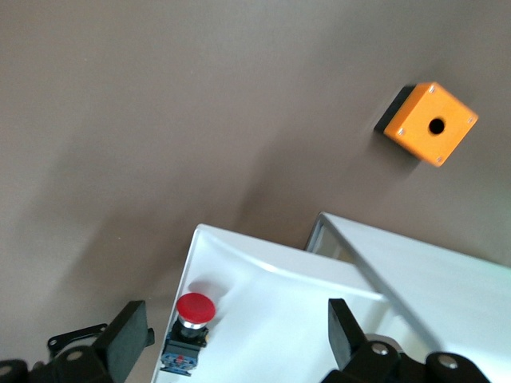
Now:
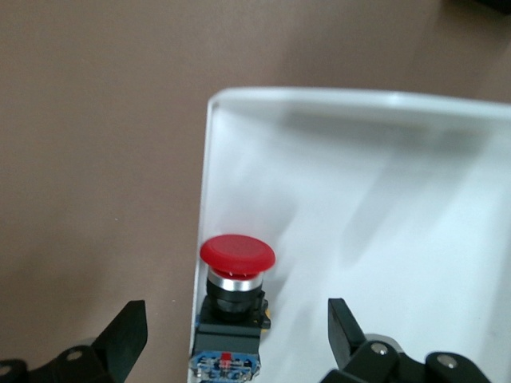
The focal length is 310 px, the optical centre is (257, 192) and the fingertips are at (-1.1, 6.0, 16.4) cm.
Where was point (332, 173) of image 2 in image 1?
[256, 270]
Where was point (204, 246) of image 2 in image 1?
[179, 300]
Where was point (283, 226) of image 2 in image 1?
[224, 292]
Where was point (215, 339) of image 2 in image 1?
[176, 348]
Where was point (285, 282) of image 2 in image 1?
[220, 320]
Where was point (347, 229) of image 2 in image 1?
[260, 298]
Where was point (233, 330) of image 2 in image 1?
[186, 345]
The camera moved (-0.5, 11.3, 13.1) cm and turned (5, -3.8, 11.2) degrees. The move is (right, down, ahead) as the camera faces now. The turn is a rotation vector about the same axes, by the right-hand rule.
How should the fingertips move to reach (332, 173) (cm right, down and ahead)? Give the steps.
Match in image 1: (256, 270)
Lens distortion: small
Corrected for the turn = (256, 270) rotated by (-5, 3.8, -11.2) degrees = (295, 296)
Parallax in y = 296 - 173 = 123 px
Pixels from centre = 296 - 192 = 104 px
Depth = (focal length * move down - pixels from centre * move ahead) / parallax = (310 * 11.3 - 104 * 13.1) / 123 = (3503 - 1362.4) / 123 = 2140.6 / 123 = 17.4 cm
Right of the camera = (x - centre x) * depth / focal length = (332 - 257) * 17.4 / 310 = 4.2 cm
Down from the camera = (y - centre y) * depth / focal length = (173 - 192) * 17.4 / 310 = -1.1 cm
Offset = (right, down, depth) - fingertips = (4.2, -1.1, 17.4) - (-1.1, 6.0, 16.4) = (5.3, -7.1, 1.0) cm
Would closing now pinch that exact spot? no
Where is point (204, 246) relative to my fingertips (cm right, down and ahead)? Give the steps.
Match in image 1: (179, 300)
Lens distortion: small
Corrected for the turn = (179, 300) rotated by (-5, 3.8, -11.2) degrees = (223, 341)
Parallax in y = 341 - 246 = 95 px
Pixels from centre = 341 - 192 = 149 px
Depth = (focal length * move down - pixels from centre * move ahead) / parallax = (310 * 11.3 - 149 * 13.1) / 95 = (3503 - 1951.9) / 95 = 1551.1 / 95 = 16.3 cm
Right of the camera = (x - centre x) * depth / focal length = (204 - 257) * 16.3 / 310 = -2.8 cm
Down from the camera = (y - centre y) * depth / focal length = (246 - 192) * 16.3 / 310 = 2.8 cm
Offset = (right, down, depth) - fingertips = (-2.8, 2.8, 16.3) - (-1.1, 6.0, 16.4) = (-1.7, -3.2, -0.1) cm
Would closing now pinch that exact spot? no
